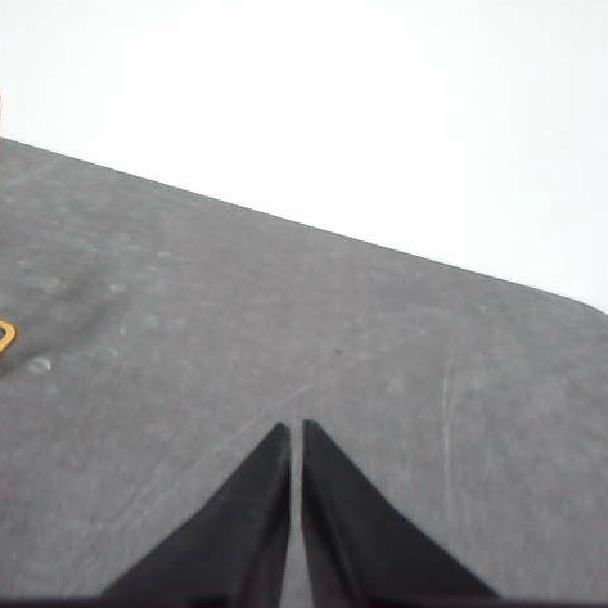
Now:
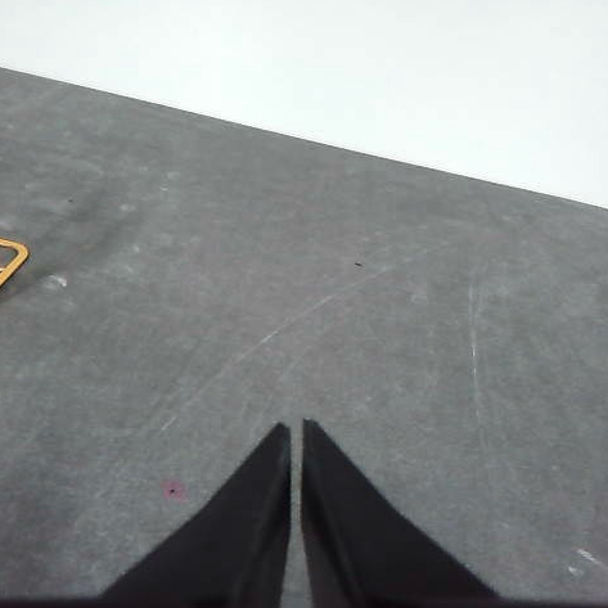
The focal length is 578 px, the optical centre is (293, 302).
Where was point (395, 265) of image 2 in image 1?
[373, 353]
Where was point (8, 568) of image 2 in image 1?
out of view
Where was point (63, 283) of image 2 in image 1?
[48, 366]
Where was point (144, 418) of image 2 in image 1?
[117, 512]
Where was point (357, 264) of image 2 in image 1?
[337, 351]
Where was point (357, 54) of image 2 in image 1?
[345, 147]
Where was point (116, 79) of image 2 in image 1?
[115, 156]
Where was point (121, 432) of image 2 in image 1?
[93, 527]
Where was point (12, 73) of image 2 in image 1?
[13, 145]
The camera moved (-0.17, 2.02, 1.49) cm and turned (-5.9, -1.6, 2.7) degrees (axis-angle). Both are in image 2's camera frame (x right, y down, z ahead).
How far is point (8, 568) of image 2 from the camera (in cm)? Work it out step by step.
In image 1: out of view, so can't triangulate
Depth by eye ≈ 20.7 cm
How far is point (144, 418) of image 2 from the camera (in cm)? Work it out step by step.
In image 1: (117, 512)
Lens distortion: small
Without the rotation = (117, 512) rotated by (5.9, 1.6, -2.7) degrees = (148, 453)
Shift in y = 453 − 418 = 35 px
Pixels from centre = 453 − 302 = 151 px
Depth = (focal length × move down − pixels from centre × move ahead) / shift = (578 × 2.02 − 151 × 1.49) / 35 = (1167.56 − 224.99) / 35 = 942.57 / 35 = 26.9 cm
